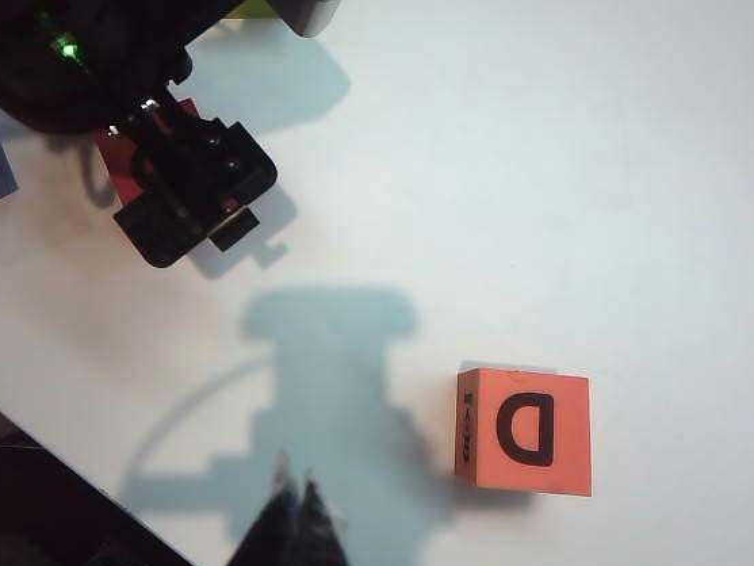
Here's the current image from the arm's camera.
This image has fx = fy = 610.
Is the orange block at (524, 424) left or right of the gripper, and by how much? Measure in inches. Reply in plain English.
The sideways correction needed to align the end effector with the orange block at (524, 424) is 3.2in right.

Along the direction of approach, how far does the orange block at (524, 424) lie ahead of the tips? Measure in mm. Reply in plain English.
Along the gripper's pointing direction, the orange block at (524, 424) lies ahead of the fingertips by 134mm.

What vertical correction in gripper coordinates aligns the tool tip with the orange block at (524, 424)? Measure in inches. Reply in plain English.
In the gripper's own frame, the vertical correction needed to align with the orange block at (524, 424) is 4.9in down.

